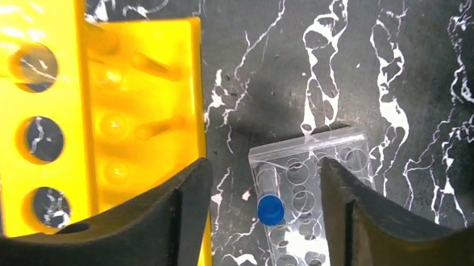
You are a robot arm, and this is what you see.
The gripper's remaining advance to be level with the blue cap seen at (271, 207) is 1.1in.
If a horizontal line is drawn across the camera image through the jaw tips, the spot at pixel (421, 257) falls below it.
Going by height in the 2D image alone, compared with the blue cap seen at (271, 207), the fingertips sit higher.
